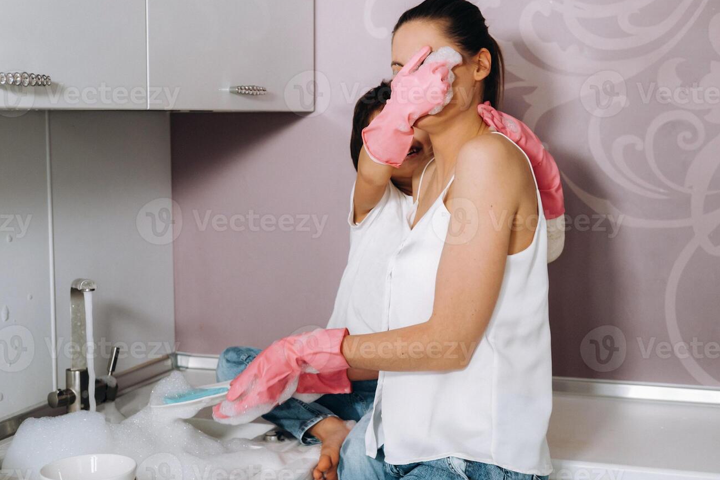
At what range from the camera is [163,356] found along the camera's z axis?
181 cm

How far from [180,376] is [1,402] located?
0.98 ft

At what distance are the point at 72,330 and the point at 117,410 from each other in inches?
7.5

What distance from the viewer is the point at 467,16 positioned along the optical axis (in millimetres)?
1108

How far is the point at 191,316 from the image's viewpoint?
6.02 ft

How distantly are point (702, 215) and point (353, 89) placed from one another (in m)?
0.74

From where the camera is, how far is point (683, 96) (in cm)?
150

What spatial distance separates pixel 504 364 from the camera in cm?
102

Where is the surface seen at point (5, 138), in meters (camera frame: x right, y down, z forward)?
(-0.60, -0.17, 1.32)

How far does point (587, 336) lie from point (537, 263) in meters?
0.61

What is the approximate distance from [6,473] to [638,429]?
40.6 inches

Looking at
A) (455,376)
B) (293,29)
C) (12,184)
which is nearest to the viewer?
(455,376)

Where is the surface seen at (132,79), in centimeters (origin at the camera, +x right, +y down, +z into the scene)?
(-33, -23, 112)

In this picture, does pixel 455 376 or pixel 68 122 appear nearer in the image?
pixel 455 376

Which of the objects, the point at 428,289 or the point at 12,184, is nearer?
the point at 428,289

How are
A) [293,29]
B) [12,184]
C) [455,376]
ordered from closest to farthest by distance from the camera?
1. [455,376]
2. [12,184]
3. [293,29]

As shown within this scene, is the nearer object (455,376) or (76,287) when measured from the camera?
(455,376)

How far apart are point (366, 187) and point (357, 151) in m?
0.19

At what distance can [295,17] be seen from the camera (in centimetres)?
160

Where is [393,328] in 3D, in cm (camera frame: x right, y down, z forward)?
(5, 12, 111)

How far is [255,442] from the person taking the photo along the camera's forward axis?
134 cm

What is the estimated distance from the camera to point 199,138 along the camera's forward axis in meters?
1.78

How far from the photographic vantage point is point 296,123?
5.62ft
